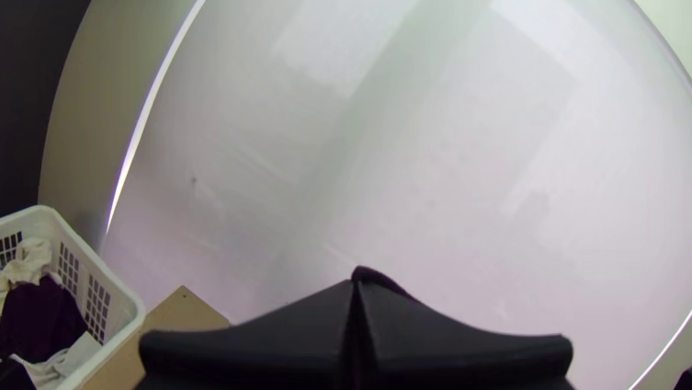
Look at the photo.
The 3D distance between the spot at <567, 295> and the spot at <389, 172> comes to 556 mm.
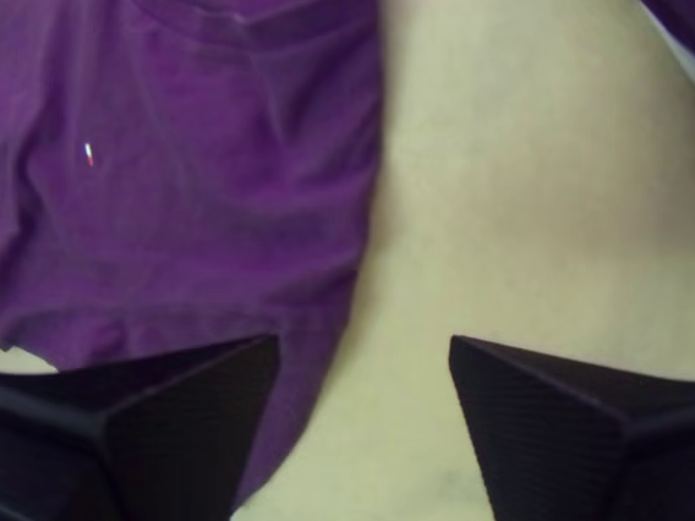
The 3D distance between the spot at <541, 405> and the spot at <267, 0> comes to 162 mm.
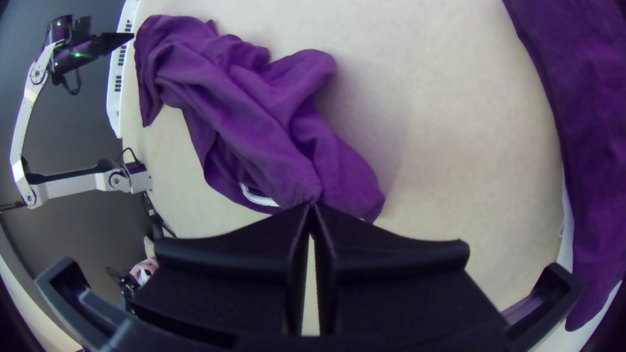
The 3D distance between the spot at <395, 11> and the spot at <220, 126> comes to 191 mm.
